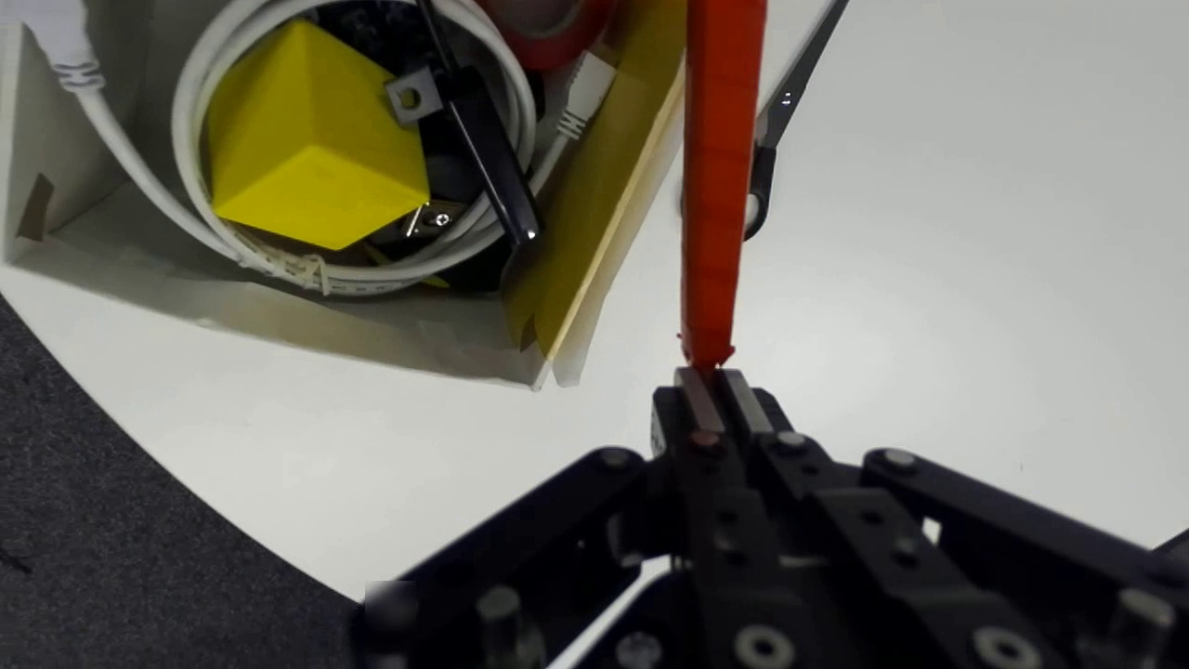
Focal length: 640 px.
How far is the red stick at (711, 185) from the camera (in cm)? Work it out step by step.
Actual size: about 1.4 cm
Edge pixels: (684, 183), (749, 188)
Apparent size = sqrt((749 - 684)^2 + (188 - 183)^2) = 65 px
Distance from the camera = focal length * actual size / apparent size = 640 * 1.4 / 65 = 13.8 cm
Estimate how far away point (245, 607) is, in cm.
137.1
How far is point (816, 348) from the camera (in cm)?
41.3
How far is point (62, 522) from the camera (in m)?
1.163
